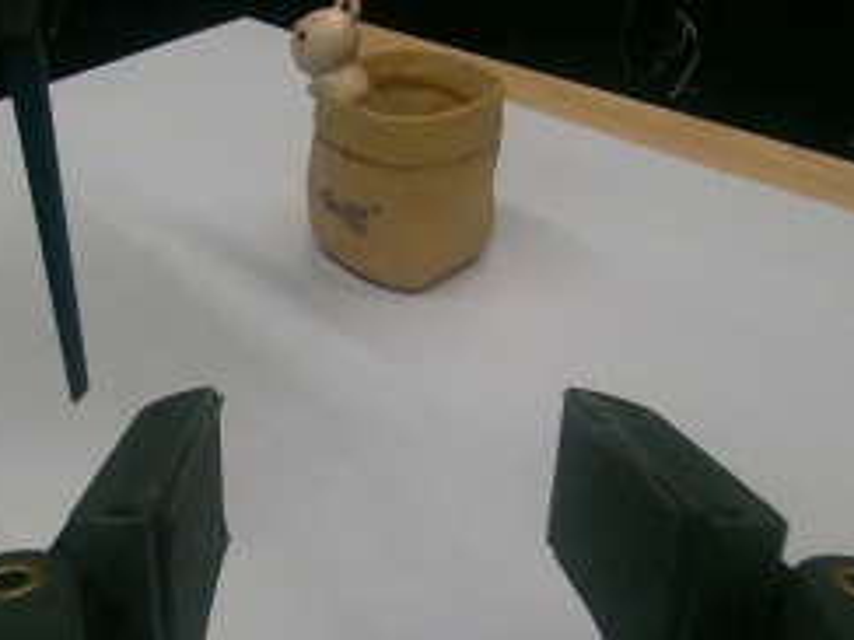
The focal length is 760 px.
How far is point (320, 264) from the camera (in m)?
0.35
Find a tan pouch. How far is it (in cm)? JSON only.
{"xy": [404, 148], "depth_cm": 28.2}
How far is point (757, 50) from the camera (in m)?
1.43
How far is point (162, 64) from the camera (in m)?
0.54
